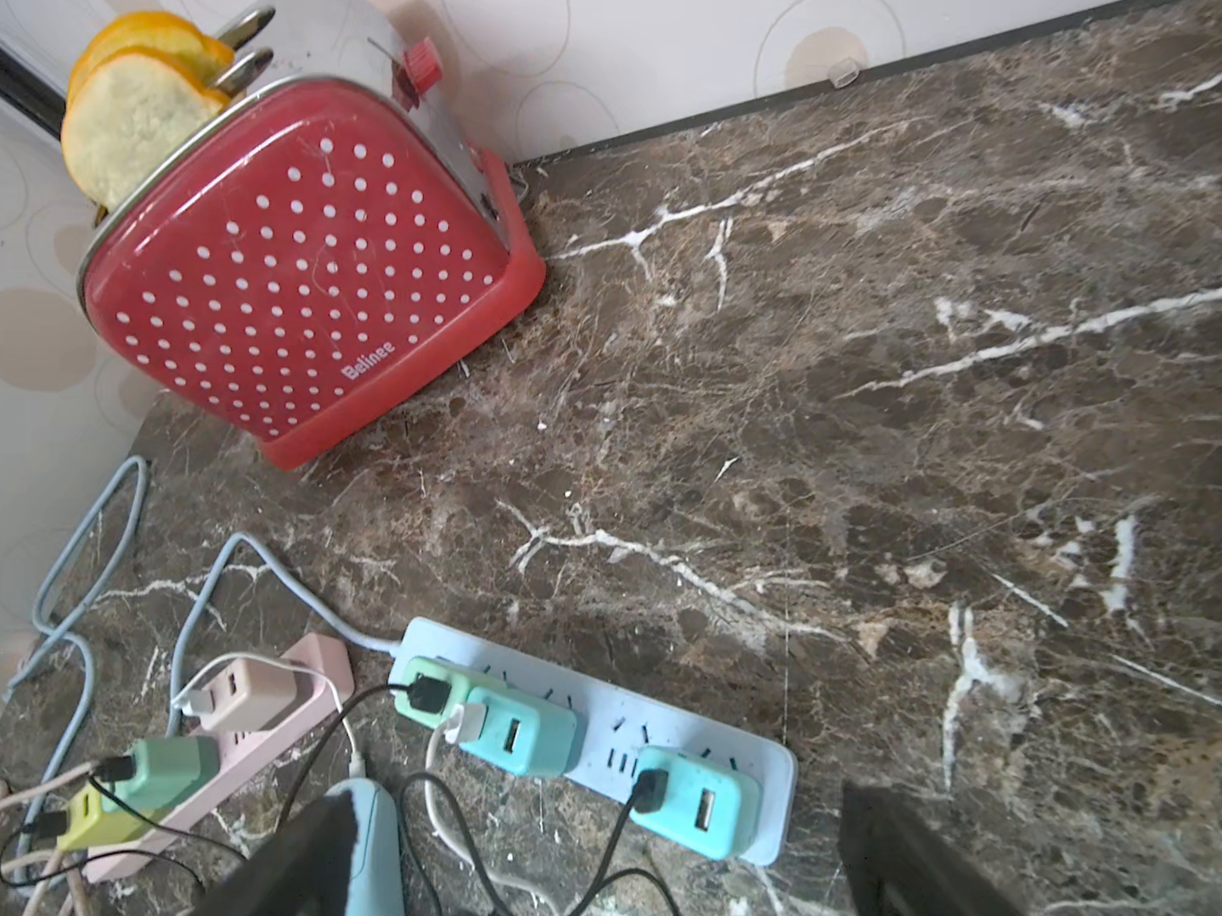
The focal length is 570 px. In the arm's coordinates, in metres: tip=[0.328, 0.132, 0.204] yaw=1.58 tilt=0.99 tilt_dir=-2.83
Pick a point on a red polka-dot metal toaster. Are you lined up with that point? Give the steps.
Red polka-dot metal toaster: at (308, 283)
Going straight down, the gripper lands at: (753, 811)
Error right in the picture ~ -0.240 m
Error up in the picture ~ 0.276 m
Picture right, in the arm's axes = (cos(yaw), sin(yaw)) = (cos(1.58), sin(1.58)) = (-0.009, 1.000)
Picture up, in the arm's axes = (-sin(yaw), cos(yaw)) = (-1.000, -0.009)
Move = error right * picture right + error up * picture up = -0.240 * (-0.009, 1.000) + 0.276 * (-1.000, -0.009) = (-0.274, -0.242) m
New position = tip + move = (0.328, 0.132) + (-0.274, -0.242) = (0.054, -0.110) m
Distance to move = sqrt((-0.274)**2 + (-0.242)**2) = 0.366 m
Lined up (within 0.02 m)? 0.366 >= 0.02, so no
